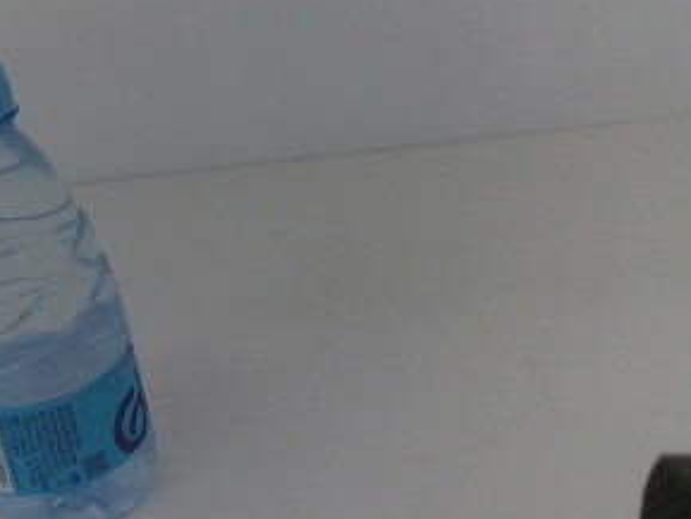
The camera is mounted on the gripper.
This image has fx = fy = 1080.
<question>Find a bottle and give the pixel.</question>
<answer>(22, 336)</answer>
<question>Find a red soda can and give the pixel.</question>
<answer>No red soda can in view, so I can't say.</answer>
